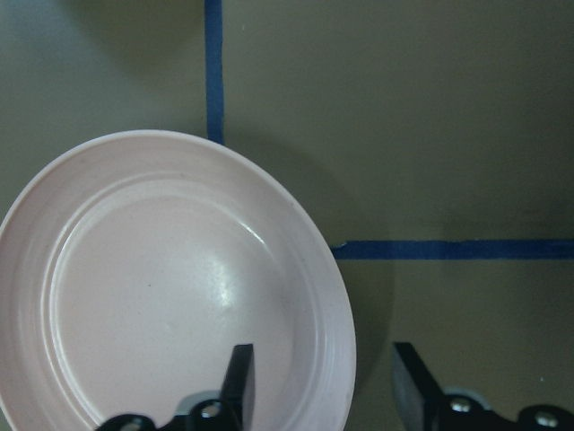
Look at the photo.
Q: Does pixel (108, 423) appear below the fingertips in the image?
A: yes
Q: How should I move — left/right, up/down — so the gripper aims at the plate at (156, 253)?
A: left 3.5 inches / up 1.1 inches
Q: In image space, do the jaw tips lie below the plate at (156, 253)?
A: yes
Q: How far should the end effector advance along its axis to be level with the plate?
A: roughly 3.2 inches
